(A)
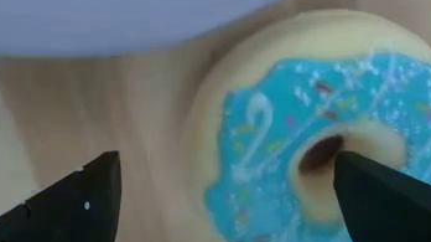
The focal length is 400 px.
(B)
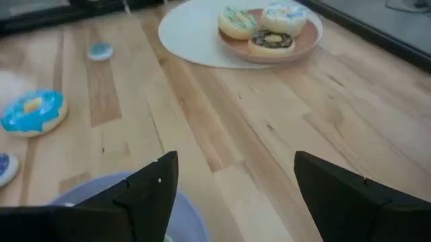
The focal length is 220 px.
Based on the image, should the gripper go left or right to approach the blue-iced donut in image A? Right
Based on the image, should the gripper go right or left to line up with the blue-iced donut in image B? Left
